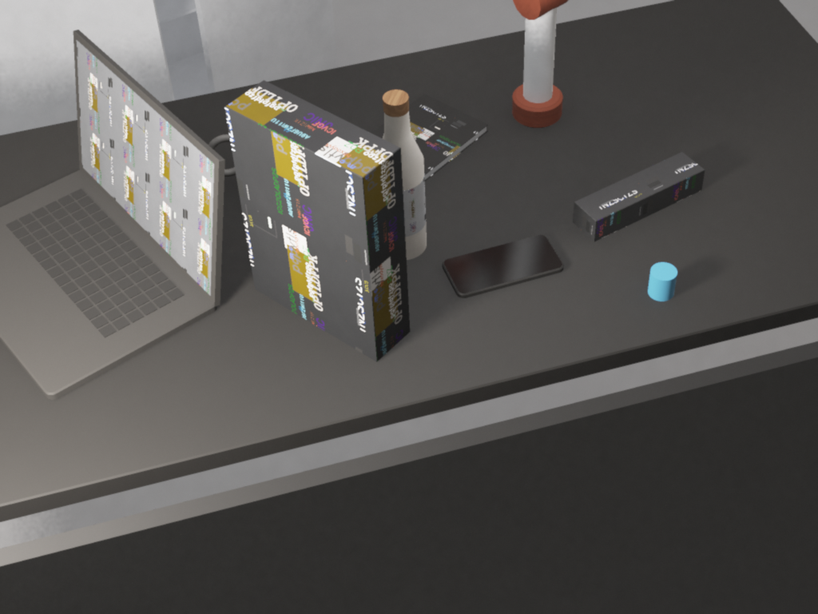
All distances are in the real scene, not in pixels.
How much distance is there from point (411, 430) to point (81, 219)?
2.876 feet

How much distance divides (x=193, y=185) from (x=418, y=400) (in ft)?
1.20

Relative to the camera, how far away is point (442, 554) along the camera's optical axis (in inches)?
55.73

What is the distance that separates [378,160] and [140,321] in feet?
1.33

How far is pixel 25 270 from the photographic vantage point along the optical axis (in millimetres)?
1674

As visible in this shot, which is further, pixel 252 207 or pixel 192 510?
pixel 252 207

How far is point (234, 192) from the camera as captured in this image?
1.78m

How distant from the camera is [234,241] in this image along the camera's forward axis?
171.6 cm

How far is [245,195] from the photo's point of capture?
1533 millimetres

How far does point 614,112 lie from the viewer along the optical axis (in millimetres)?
1876

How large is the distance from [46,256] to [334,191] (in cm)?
47.8

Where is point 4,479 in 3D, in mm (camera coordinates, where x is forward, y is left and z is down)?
(1459, 444, 189)

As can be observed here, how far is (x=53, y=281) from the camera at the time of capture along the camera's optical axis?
5.439 ft

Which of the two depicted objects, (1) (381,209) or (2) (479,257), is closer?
(1) (381,209)

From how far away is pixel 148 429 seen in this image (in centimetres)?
150.1

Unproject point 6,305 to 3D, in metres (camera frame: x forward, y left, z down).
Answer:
(1.631, 0.493, -0.001)

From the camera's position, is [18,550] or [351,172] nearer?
[18,550]

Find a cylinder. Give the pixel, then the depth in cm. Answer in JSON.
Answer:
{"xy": [662, 281], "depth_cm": 159.0}
